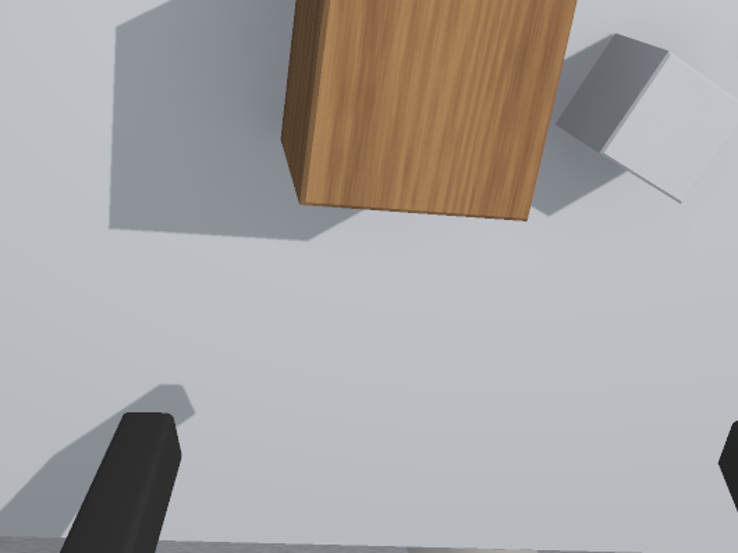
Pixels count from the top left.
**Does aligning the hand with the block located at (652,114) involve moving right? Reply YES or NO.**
YES.

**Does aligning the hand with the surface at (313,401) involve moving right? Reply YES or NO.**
NO.

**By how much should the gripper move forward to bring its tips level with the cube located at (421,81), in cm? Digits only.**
6.1

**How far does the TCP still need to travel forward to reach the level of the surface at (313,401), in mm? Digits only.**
82

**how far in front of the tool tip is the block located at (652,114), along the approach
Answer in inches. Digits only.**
3.6

